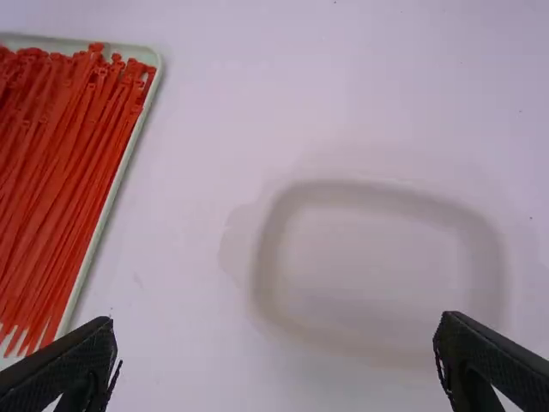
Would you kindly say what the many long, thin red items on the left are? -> They look like red plastic cable ties.
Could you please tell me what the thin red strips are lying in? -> A pale, shallow tray
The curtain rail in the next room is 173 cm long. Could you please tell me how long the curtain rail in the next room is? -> 173 cm
For the log: distance between the surface at (521,196) and the shallow white dish at (377,266)? Answer in mm. Leave out the unit. -> 142
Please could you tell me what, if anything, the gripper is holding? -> The gripper isn't holding anything; its two black fingers are apart and empty.
